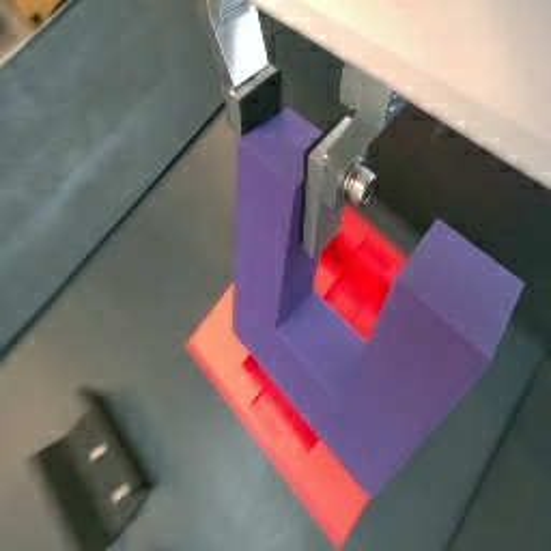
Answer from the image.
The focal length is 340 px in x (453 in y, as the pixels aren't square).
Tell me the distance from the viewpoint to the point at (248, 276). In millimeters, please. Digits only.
161

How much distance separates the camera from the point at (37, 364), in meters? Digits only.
0.472

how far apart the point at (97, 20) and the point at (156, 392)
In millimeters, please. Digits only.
411

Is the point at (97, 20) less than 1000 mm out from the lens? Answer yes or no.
Yes

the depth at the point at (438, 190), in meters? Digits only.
0.414

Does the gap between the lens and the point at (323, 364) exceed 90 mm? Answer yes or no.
Yes

